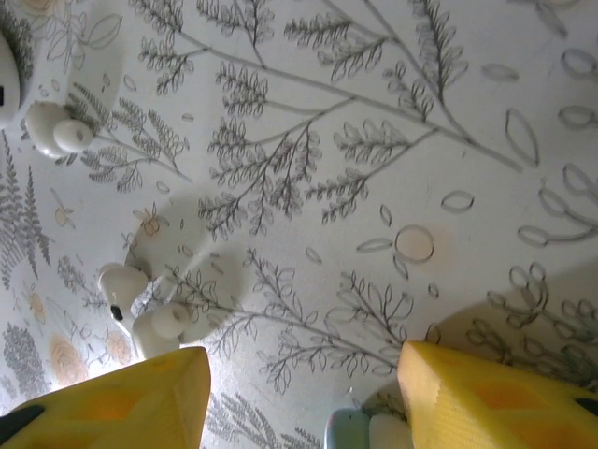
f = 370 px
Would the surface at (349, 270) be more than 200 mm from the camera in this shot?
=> No.
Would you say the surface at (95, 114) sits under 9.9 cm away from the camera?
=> No.
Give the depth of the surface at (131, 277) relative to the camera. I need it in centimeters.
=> Looks like 13.5 cm.
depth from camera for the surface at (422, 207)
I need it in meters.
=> 0.083 m, roughly.
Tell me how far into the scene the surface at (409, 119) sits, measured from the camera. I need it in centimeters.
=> About 8.0 cm from the camera.
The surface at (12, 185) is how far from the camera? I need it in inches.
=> About 7.3 in.
